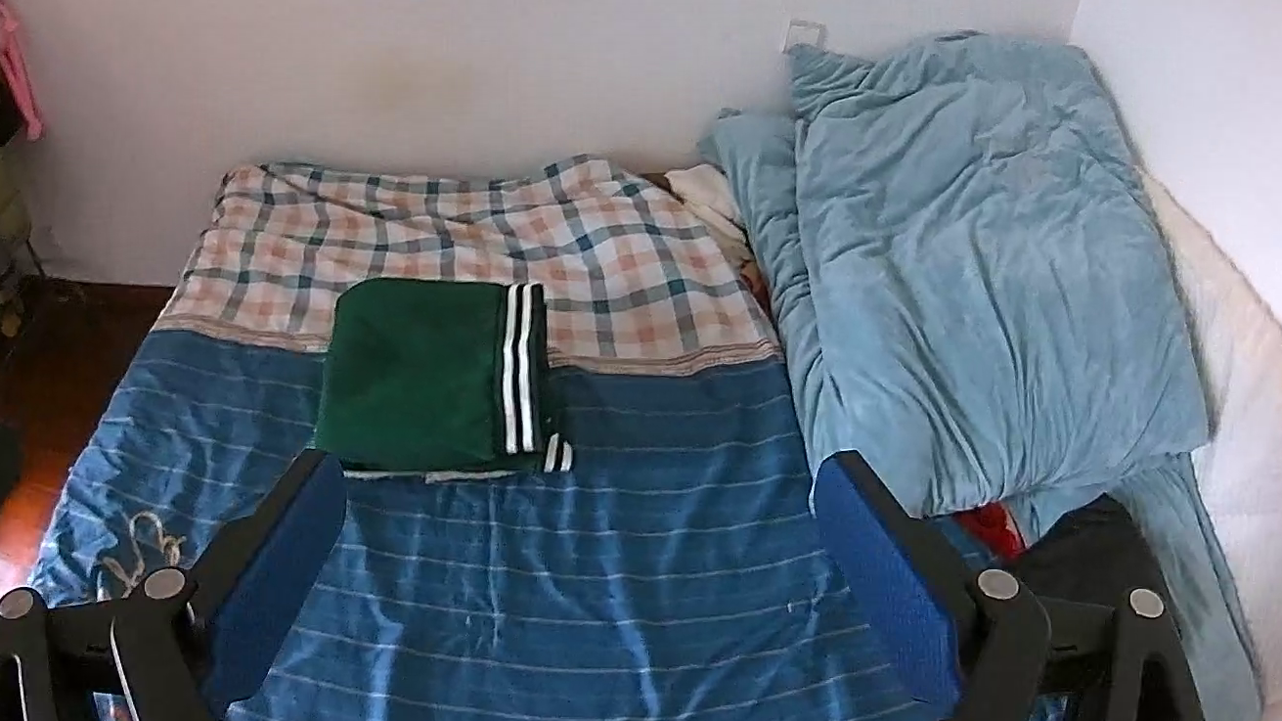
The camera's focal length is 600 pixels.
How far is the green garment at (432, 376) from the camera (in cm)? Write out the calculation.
Actual size: about 38.1 cm
Endpoints: (326, 376), (547, 376)
Size in pixels = 547 - 326 = 221 px
Distance from the camera = focal length * actual size / size in pixels = 600 * 38.1 / 221 = 103.4 cm
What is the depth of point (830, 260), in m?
1.044
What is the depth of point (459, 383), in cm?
98.0
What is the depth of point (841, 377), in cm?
90.4
